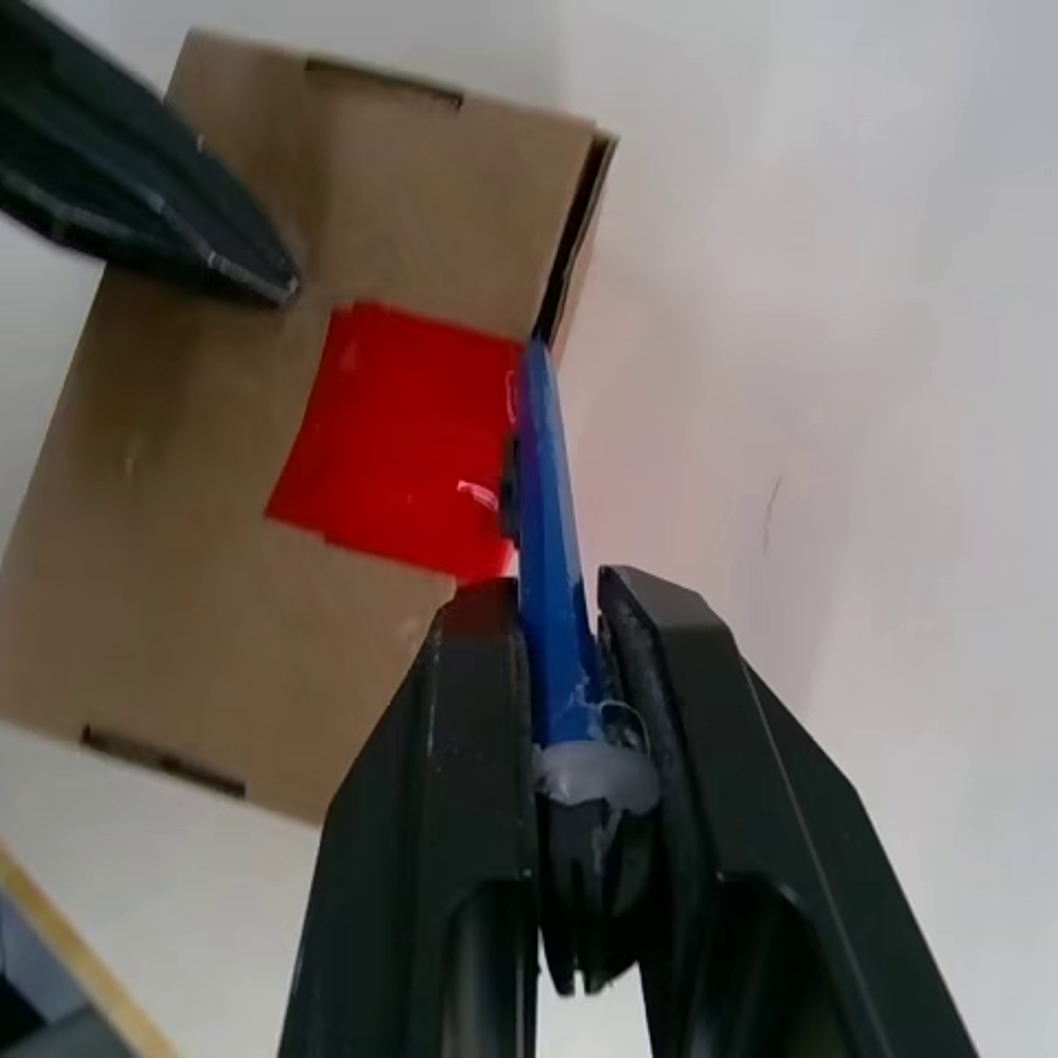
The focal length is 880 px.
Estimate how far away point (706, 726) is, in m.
0.07
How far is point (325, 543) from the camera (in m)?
0.14
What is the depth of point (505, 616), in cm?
8.0
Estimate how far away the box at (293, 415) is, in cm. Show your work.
Physical size ≈ 12.8 cm
Opposite edges: (167, 772), (413, 80)
Size in pixels = √((413 - 167)² + (772 - 80)²) = 734 px
Depth = focal length × physical size / size in pixels = 880 × 12.8 / 734 = 15.3 cm
